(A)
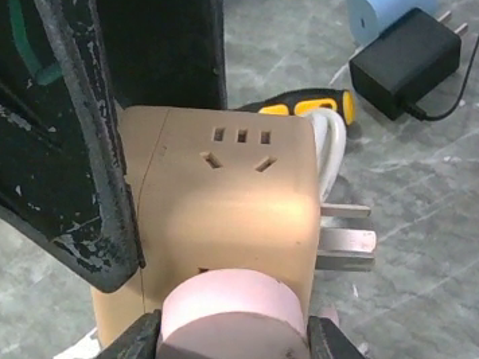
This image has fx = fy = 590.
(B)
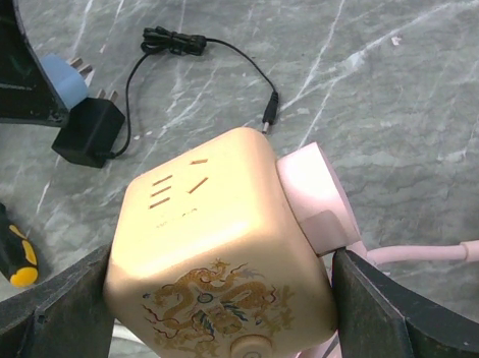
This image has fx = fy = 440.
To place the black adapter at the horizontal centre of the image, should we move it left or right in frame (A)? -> left
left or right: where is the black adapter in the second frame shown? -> left
